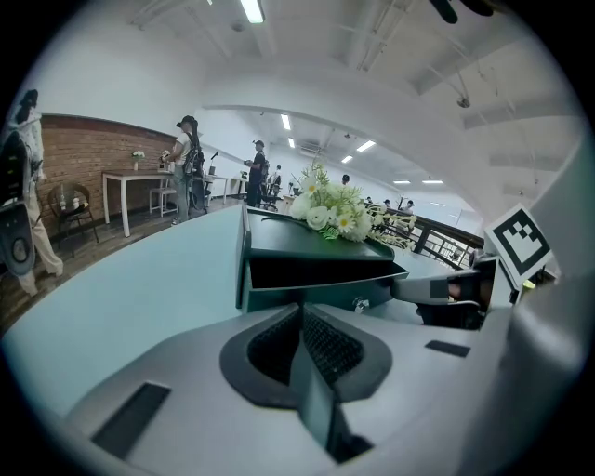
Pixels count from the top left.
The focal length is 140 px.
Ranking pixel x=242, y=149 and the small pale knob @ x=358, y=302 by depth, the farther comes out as pixel x=242, y=149.
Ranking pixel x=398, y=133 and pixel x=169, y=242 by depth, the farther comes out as pixel x=398, y=133.
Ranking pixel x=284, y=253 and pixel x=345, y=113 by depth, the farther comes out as pixel x=345, y=113.
